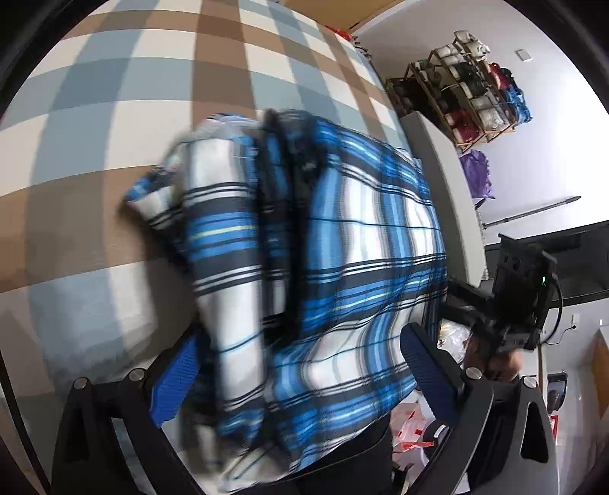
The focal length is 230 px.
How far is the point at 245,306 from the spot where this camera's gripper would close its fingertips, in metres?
0.044

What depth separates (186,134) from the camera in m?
0.148

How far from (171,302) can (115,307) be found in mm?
38

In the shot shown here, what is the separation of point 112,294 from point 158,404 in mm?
87

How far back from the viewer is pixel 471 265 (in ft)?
1.468

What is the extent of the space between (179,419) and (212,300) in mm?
95

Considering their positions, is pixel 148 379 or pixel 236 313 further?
pixel 236 313

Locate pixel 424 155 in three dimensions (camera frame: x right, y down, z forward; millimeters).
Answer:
(260, -227, 434)

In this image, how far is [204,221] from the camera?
9.4cm

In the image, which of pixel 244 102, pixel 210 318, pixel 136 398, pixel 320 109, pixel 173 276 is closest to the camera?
pixel 136 398

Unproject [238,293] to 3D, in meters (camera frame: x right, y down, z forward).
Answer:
(-0.029, 0.015, 0.097)

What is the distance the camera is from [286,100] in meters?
0.231

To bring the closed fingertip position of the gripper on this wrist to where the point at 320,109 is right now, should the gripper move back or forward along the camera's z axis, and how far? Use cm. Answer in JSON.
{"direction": "forward", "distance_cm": 14.0}

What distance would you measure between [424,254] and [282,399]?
0.447 ft

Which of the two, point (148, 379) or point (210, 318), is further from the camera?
point (210, 318)

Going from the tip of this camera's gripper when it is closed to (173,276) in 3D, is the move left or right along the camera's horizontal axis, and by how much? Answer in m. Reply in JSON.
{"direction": "left", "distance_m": 0.083}

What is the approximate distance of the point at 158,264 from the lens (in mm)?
126

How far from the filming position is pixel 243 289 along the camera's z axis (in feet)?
0.322

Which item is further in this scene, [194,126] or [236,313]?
[194,126]

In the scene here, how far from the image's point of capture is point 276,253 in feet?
0.388

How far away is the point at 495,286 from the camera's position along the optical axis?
0.786ft

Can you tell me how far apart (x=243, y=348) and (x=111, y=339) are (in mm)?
86

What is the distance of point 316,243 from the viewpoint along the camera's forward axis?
108 mm

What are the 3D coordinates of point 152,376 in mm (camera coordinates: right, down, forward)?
(-54, 41, 62)

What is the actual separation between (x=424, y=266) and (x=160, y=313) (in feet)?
0.605

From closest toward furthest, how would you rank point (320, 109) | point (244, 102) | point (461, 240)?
point (244, 102) → point (320, 109) → point (461, 240)

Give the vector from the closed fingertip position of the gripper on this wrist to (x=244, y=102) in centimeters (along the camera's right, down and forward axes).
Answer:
(-6.1, -19.0, 6.1)
